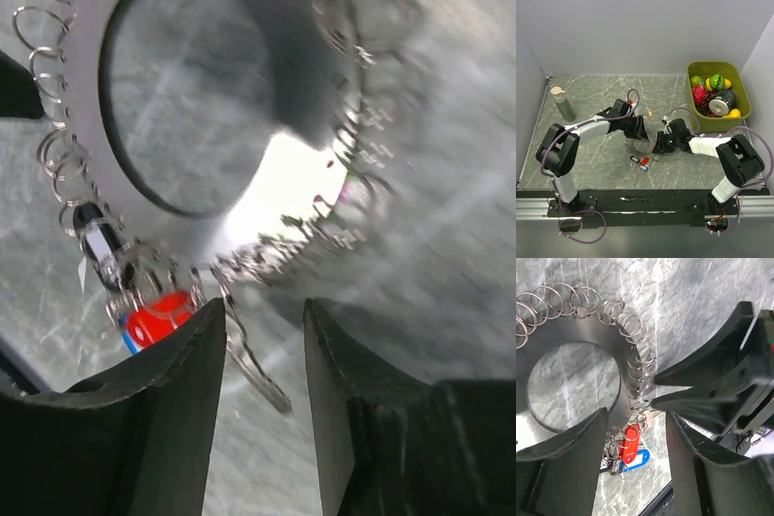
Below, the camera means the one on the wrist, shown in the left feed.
how far left or right do the fingers have to go to be in line with the thin silvery key at (249, 366)
Measure in centimeters. Just about 0.6 centimeters left.
